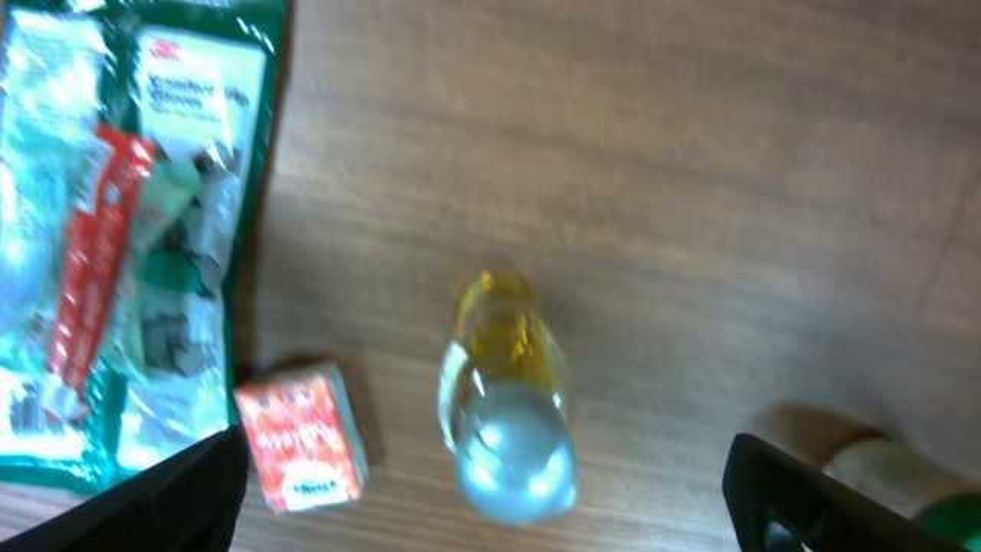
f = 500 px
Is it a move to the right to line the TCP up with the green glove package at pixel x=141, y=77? No
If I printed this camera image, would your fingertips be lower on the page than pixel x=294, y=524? No
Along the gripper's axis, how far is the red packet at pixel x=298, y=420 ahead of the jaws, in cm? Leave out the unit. 13.5
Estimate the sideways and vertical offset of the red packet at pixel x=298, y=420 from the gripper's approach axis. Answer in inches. left: 4.0 and down: 4.3
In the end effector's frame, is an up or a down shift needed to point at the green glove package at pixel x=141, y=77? up
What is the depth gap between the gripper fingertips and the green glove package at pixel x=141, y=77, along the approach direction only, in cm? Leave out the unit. 19.5
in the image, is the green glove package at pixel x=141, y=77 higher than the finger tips Yes
